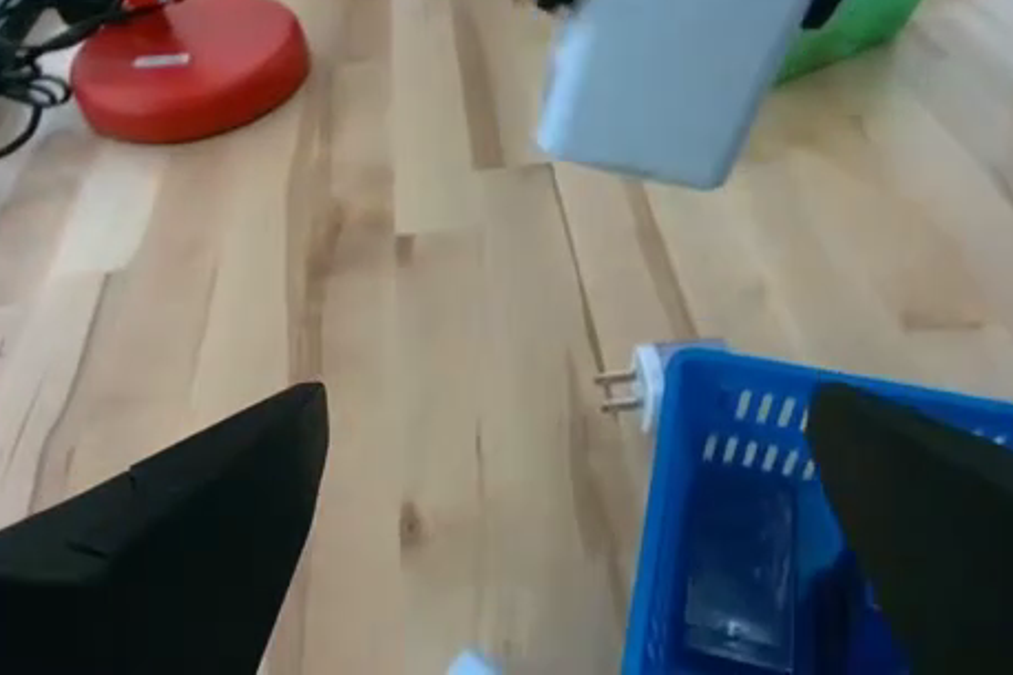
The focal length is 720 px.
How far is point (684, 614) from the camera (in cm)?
22.2
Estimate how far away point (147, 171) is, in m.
0.41
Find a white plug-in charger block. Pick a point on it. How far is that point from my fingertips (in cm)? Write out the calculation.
Where the fingertips would meet: at (574, 408), depth: about 11.0 cm
White plug-in charger block: at (682, 25), depth: about 11.6 cm
Forward = object depth - fingertip depth = 11.6 - 11.0 = 0.6 cm
Right of the fingertips: about 1.8 cm
Down from the fingertips: about -6.1 cm
Straight-line distance = sqrt(forward^2 + right^2 + down^2) = sqrt(0.6^2 + 1.8^2 + (-6.1)^2) = 6.4 cm
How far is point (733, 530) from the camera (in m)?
0.24
